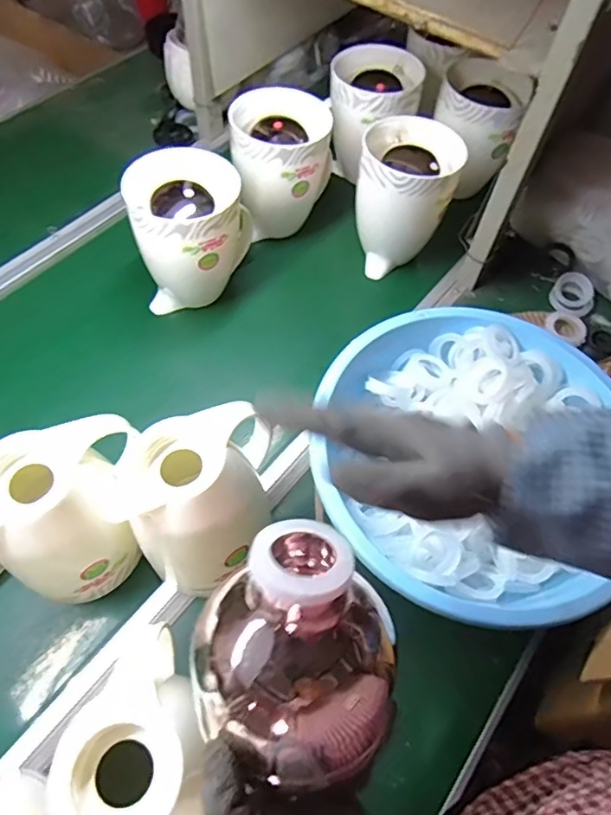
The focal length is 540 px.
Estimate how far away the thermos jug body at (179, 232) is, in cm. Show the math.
Edge pixels: (166, 148), (206, 306)
Physical size ≈ 23.5 cm
Size in the image = sqrt((206 - 166)^2 + (306 - 148)^2) = 163 px
Distance = focal length * physical size / size in the image = 540 * 23.5 / 163 = 77.9 cm
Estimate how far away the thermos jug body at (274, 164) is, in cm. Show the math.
Edge pixels: (278, 86), (278, 239)
Physical size ≈ 24.3 cm
Size in the image = 239 - 86 = 153 px
Distance = focal length * physical size / size in the image = 540 * 24.3 / 153 = 85.8 cm
